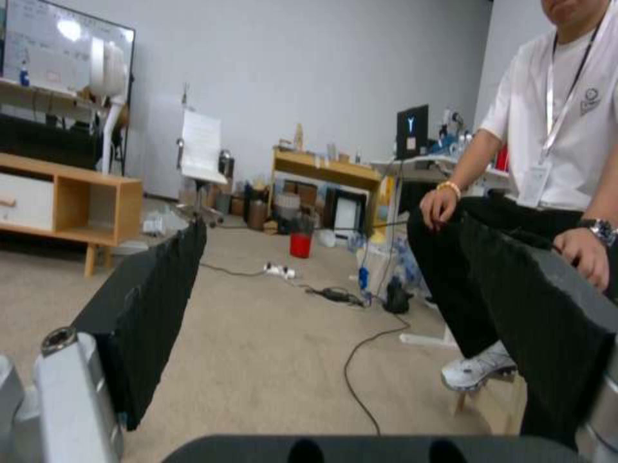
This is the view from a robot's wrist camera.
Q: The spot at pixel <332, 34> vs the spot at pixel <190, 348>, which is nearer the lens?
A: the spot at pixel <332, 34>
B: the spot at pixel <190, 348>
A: B
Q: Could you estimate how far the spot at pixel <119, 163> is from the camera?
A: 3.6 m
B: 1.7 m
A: A
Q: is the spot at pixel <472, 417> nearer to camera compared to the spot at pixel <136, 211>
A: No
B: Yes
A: B
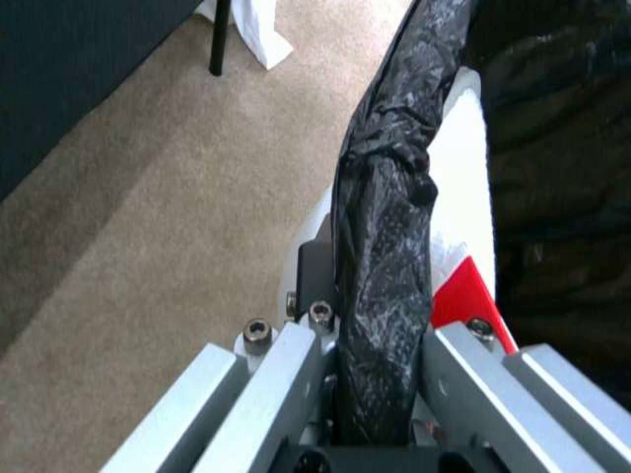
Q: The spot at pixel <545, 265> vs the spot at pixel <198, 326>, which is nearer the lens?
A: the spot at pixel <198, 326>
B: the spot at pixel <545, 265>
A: B
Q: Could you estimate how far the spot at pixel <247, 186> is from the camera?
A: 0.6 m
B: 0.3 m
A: A
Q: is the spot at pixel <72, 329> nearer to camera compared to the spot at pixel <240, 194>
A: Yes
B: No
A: A
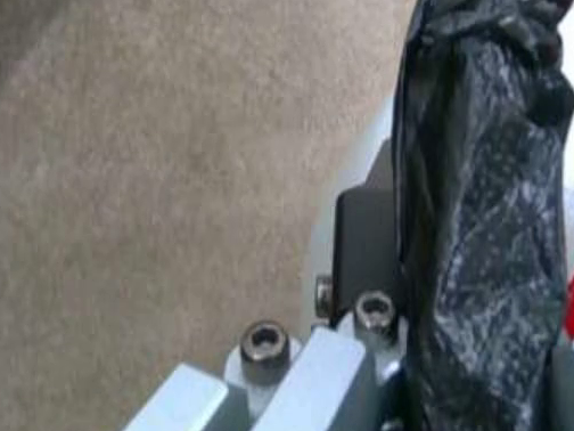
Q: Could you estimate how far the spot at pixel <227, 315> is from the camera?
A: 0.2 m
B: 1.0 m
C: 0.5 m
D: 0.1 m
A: C
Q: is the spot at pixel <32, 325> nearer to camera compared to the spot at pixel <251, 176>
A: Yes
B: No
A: A
